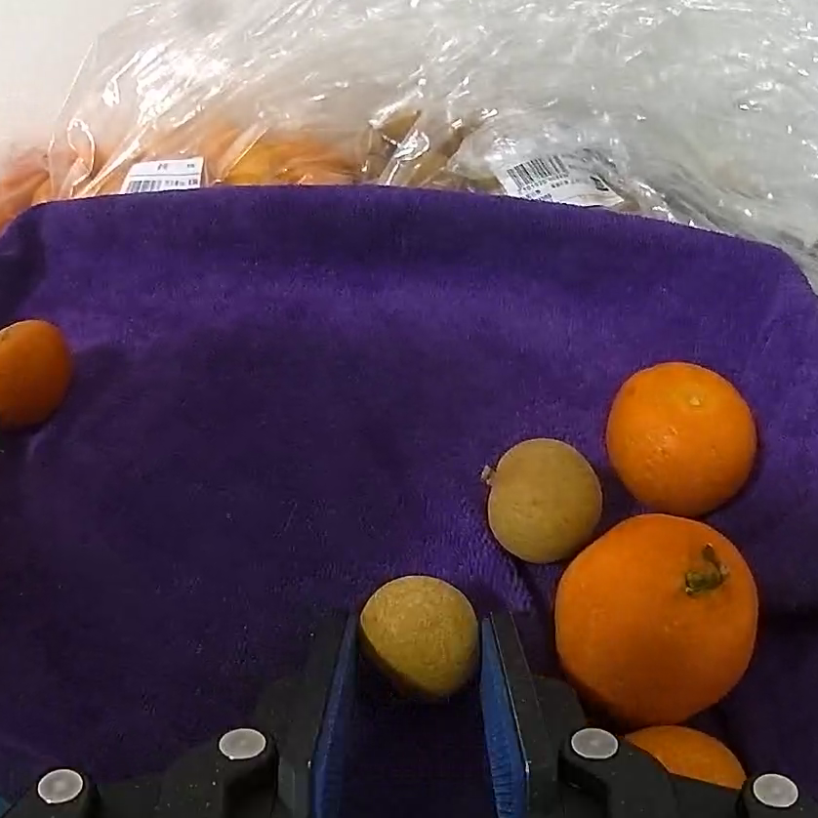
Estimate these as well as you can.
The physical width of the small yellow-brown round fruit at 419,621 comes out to 22 mm.
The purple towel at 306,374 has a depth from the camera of 184 mm.
